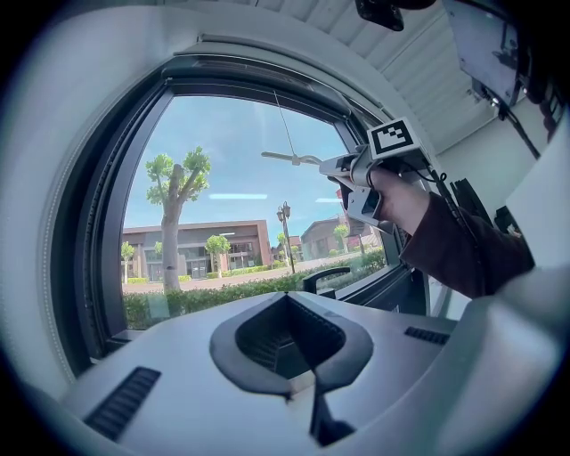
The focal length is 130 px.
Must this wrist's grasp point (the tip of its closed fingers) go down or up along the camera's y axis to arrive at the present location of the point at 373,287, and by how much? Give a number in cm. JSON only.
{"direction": "down", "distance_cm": 10.1}

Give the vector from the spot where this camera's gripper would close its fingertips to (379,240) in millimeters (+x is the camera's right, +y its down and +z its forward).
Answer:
(372, -2, 357)

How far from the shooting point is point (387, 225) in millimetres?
174

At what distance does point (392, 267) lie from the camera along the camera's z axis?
374 millimetres

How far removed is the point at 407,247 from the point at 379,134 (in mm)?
165

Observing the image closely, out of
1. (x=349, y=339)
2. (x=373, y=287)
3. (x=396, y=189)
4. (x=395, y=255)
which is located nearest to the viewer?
(x=349, y=339)

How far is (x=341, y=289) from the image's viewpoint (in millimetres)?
307

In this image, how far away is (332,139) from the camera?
1.892ft

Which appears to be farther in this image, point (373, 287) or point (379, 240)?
point (379, 240)

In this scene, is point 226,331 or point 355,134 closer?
point 226,331

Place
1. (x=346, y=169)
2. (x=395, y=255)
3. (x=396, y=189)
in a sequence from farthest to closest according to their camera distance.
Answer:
1. (x=395, y=255)
2. (x=346, y=169)
3. (x=396, y=189)

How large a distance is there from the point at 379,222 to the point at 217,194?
34.6 cm

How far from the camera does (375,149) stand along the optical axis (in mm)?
146

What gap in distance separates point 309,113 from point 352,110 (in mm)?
248

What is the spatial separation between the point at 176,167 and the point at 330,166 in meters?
0.381

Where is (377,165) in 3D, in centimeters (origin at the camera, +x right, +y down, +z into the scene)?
(13.1, -8.8, 15.7)

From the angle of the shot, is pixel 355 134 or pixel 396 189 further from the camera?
pixel 355 134

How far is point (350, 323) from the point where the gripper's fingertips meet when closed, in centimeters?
6.0

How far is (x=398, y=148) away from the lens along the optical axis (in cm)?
12.4

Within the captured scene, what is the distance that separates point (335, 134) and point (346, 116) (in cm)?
11.3

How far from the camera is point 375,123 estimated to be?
1.178 meters

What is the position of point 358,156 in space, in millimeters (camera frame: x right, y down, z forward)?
(107, -103, 166)

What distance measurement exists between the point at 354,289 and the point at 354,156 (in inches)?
11.48

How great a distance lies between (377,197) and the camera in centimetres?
16.9

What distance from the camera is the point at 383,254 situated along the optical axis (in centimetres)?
45.5

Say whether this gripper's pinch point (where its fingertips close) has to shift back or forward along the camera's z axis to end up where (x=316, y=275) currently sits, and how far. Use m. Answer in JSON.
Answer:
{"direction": "forward", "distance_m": 0.158}

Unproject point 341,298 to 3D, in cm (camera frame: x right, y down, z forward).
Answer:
(12.4, 15.6, 25.8)
